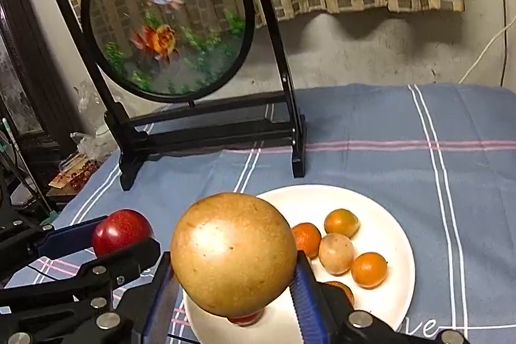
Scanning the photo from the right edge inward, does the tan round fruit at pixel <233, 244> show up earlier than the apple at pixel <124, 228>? yes
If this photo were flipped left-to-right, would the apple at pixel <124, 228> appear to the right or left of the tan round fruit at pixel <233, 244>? right
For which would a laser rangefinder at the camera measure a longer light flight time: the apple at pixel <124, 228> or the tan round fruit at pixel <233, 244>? the apple
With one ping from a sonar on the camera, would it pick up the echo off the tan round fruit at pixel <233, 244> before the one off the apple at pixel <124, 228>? yes
